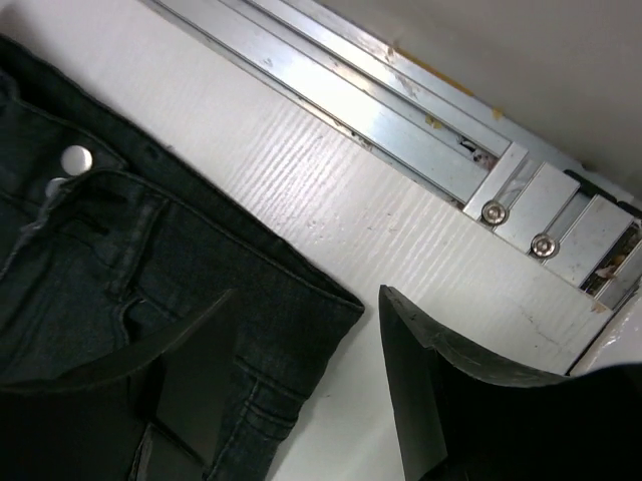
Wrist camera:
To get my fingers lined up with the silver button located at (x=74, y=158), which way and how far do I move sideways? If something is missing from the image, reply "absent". 5.1 in left
